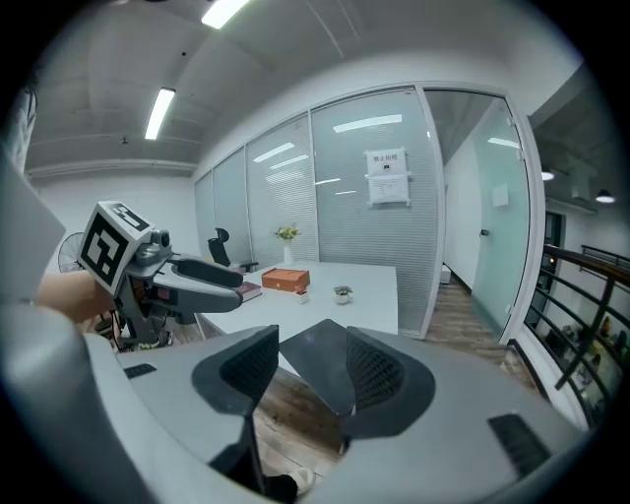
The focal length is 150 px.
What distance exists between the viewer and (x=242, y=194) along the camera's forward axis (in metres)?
1.871

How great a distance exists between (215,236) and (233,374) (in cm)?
299.6

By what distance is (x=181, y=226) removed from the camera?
254.1 cm

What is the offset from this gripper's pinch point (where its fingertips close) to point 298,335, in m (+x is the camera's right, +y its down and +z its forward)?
(-0.034, 0.198, 0.319)

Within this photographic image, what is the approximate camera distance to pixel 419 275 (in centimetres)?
107.7

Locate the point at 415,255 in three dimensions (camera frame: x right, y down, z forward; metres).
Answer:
(0.849, 0.012, 1.070)

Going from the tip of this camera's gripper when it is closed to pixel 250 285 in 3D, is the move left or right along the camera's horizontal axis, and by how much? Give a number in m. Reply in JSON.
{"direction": "left", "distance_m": 0.314}

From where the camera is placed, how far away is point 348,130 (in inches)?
42.70

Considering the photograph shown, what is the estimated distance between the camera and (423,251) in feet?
3.383

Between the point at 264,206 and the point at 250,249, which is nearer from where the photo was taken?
the point at 264,206

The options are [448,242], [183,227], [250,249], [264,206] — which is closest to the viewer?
[264,206]

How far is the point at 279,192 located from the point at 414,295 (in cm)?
171.0

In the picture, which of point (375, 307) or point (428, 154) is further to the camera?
point (428, 154)

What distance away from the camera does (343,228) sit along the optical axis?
133.0cm

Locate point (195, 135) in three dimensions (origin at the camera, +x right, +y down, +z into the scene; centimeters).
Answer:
(-245.0, -250.0, 212.9)

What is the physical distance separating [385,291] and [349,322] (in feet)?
0.974

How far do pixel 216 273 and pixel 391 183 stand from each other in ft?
4.250

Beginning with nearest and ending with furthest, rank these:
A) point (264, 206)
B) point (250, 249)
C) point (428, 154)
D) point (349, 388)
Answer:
point (349, 388) < point (428, 154) < point (264, 206) < point (250, 249)

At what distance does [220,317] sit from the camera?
1.696 feet

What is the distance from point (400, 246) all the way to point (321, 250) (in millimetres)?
731

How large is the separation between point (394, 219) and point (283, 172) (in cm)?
121.0

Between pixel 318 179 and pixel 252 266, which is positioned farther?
pixel 252 266

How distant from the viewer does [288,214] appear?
62.01 inches

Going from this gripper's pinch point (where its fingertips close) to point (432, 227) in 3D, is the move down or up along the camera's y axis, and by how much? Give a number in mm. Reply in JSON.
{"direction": "up", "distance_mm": 257}

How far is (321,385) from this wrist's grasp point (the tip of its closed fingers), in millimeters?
271

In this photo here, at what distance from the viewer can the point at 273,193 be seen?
161.7 centimetres

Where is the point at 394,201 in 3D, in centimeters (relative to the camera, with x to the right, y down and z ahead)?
(66.0, -42.3, 106.7)
